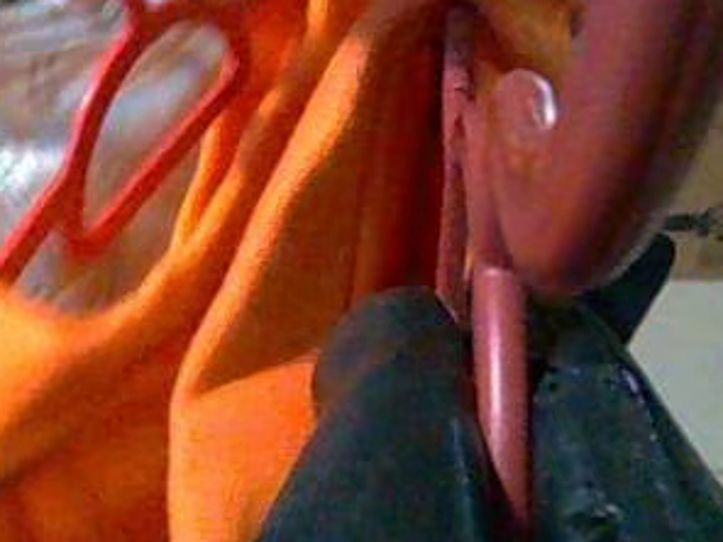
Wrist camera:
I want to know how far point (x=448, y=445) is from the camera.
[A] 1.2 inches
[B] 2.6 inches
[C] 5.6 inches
[B]
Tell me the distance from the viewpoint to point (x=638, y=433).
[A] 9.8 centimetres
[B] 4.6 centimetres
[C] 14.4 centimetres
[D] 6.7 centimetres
[D]
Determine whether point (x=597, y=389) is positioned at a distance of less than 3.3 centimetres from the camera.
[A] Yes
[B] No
[B]
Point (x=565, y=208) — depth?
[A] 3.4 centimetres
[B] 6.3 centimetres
[B]
